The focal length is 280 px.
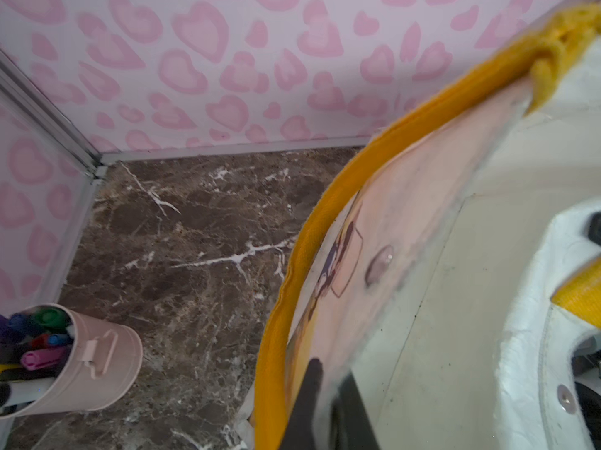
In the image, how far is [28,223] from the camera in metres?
0.49

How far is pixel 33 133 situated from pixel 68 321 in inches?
14.11

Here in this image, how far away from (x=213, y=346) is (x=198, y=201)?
0.744 ft

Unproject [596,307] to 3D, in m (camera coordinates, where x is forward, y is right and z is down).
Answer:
(0.150, 0.177, 0.046)

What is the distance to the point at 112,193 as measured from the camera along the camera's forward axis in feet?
1.72

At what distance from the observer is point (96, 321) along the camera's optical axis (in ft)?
1.13

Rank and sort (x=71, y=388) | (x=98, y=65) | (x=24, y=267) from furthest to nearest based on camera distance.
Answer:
(x=24, y=267) → (x=98, y=65) → (x=71, y=388)

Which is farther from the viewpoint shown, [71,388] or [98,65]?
[98,65]

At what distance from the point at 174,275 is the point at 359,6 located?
447 millimetres

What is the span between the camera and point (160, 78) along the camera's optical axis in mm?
457

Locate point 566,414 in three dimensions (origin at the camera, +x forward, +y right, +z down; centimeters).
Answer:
(14.9, 15.5, 10.3)

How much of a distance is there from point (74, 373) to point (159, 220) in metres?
0.24

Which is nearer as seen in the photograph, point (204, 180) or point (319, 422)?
point (319, 422)

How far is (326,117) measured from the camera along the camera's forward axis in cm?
51.8

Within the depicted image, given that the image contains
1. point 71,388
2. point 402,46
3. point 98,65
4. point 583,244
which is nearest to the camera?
point 583,244

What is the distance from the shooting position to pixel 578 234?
0.492 ft

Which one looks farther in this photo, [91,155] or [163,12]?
[91,155]

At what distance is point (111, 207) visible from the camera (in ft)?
1.67

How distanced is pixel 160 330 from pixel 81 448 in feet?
0.44

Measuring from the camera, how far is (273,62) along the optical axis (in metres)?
0.43

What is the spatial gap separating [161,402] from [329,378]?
0.38 metres

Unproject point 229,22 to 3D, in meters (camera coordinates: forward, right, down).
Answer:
(0.386, -0.096, -0.262)

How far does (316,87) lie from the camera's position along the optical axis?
0.47 m
